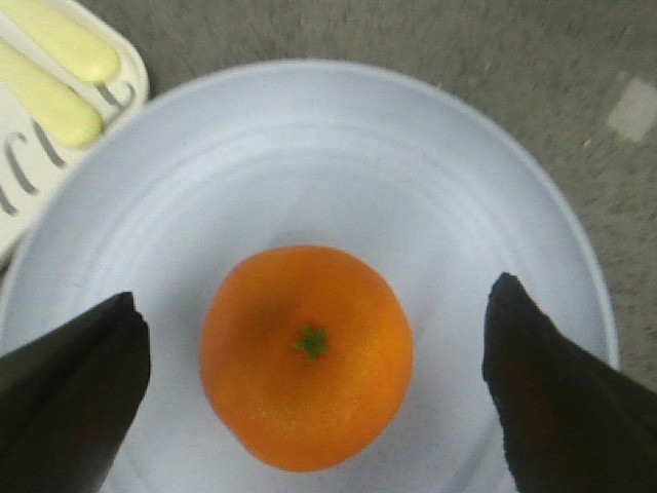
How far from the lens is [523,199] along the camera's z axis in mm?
207

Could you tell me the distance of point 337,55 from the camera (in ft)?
0.850

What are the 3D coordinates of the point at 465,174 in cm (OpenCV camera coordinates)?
(5.9, -2.1, 21.8)

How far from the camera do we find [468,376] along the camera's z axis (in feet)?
0.668

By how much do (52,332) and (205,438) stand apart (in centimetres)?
13.4

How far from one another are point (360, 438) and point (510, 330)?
0.248ft

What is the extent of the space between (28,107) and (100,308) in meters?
0.203

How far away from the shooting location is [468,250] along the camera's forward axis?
0.217 m

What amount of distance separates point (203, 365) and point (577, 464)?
0.116 meters

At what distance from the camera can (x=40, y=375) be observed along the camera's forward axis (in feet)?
0.230

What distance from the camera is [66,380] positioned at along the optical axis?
7.5 centimetres

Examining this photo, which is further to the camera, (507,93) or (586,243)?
(507,93)

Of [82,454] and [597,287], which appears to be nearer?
[82,454]

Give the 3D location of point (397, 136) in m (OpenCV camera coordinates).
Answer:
(0.031, -0.039, 0.225)

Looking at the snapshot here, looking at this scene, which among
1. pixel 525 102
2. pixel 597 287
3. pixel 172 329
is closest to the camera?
pixel 597 287

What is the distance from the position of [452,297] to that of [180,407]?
0.392ft

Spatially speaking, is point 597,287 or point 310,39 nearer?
point 597,287

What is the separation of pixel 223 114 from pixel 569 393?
0.601ft

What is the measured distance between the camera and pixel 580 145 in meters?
0.240

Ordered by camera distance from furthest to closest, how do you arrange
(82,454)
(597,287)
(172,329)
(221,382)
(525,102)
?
(525,102), (172,329), (597,287), (221,382), (82,454)

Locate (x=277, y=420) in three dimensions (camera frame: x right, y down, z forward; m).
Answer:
(-0.015, 0.057, 0.147)

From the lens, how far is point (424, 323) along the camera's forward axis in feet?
0.693

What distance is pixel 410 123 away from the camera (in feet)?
0.729
